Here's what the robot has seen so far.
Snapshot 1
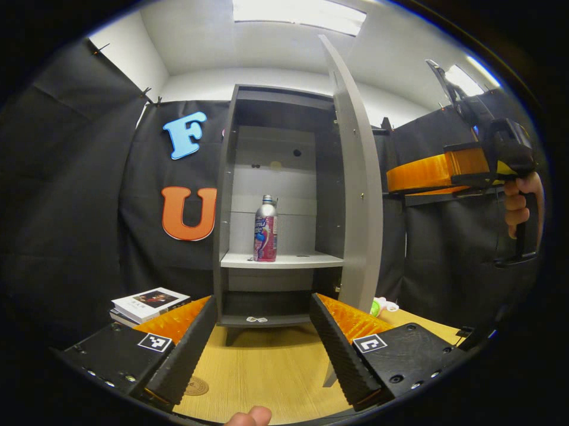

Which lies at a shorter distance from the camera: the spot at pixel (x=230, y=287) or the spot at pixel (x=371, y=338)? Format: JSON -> {"answer": "spot at pixel (x=371, y=338)"}
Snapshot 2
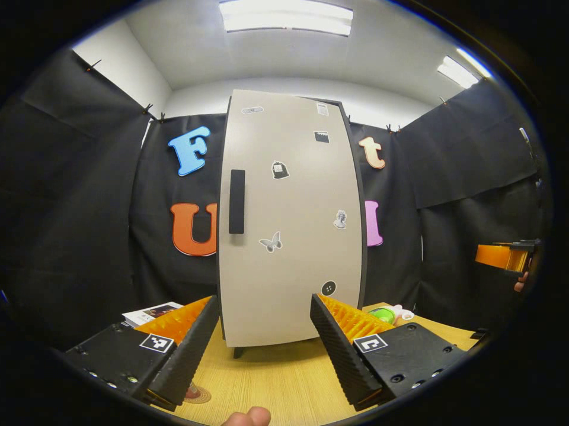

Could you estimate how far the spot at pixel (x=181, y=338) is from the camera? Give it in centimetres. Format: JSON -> {"answer_cm": 6.9}
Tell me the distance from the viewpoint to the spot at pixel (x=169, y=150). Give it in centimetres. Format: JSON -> {"answer_cm": 89.3}
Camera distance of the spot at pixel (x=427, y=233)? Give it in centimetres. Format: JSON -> {"answer_cm": 98.2}
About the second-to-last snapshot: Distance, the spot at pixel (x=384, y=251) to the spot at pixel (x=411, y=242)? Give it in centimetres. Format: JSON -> {"answer_cm": 26.6}
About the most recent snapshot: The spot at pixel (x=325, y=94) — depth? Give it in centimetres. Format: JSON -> {"answer_cm": 126.8}
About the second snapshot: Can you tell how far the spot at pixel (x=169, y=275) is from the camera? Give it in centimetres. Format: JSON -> {"answer_cm": 76.3}
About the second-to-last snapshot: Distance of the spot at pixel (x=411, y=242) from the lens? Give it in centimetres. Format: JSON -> {"answer_cm": 111.8}
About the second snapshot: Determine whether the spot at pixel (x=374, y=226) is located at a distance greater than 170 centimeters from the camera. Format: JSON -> {"answer": false}
